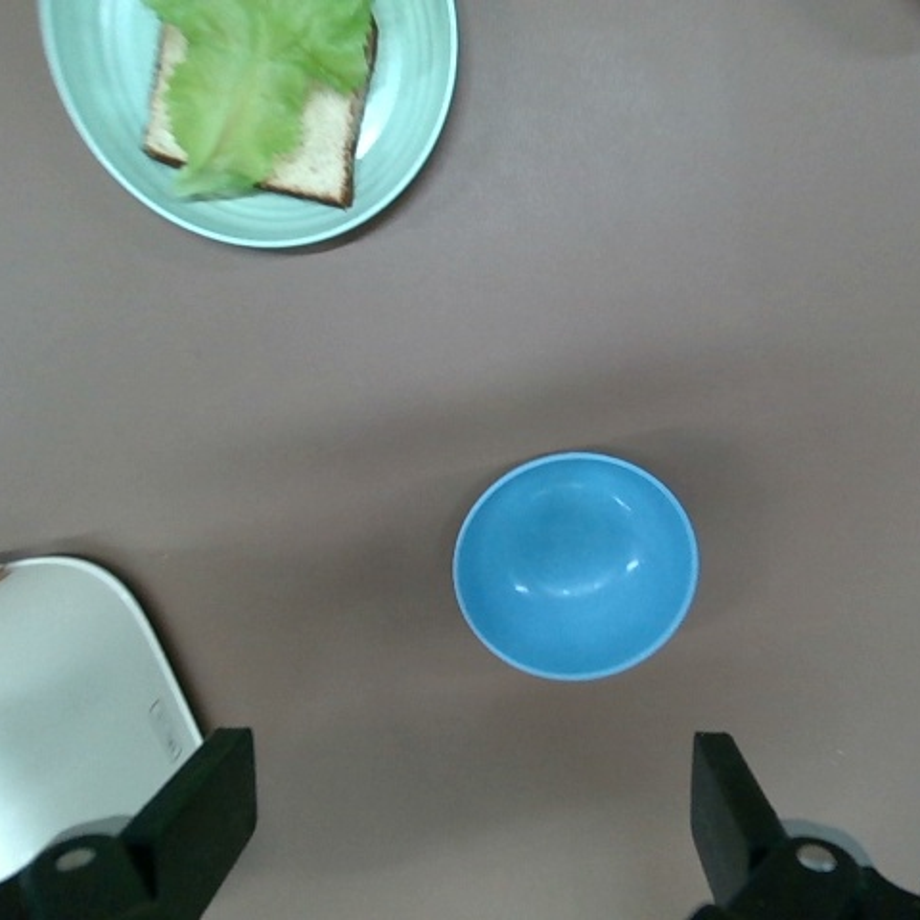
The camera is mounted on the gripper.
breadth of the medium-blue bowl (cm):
13.5
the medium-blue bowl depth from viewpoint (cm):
44.8
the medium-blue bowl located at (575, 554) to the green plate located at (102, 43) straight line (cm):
36.8
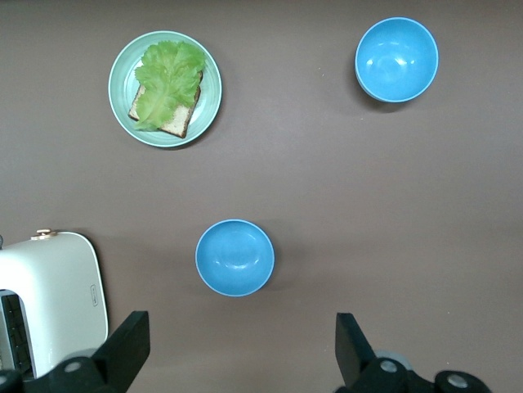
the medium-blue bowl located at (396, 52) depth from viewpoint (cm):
54.7
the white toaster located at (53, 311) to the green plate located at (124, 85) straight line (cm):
38.5
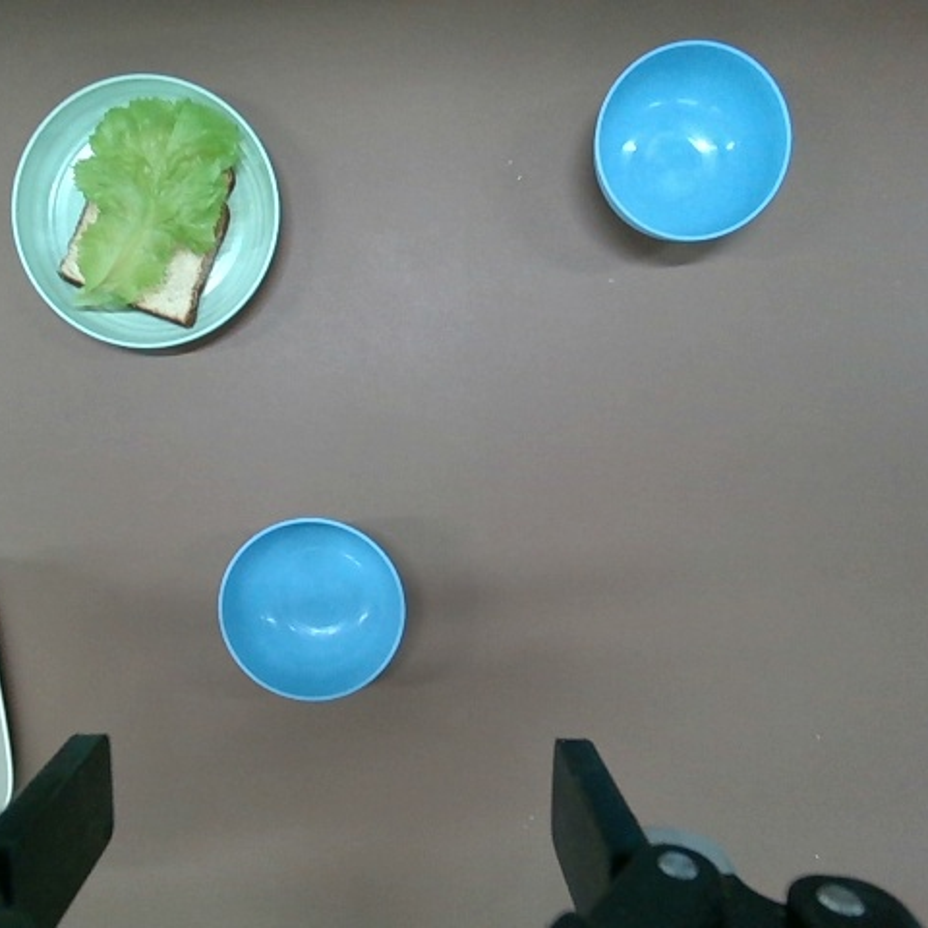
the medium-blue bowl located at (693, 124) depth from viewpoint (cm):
54.7
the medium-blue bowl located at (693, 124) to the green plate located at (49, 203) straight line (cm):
48.3
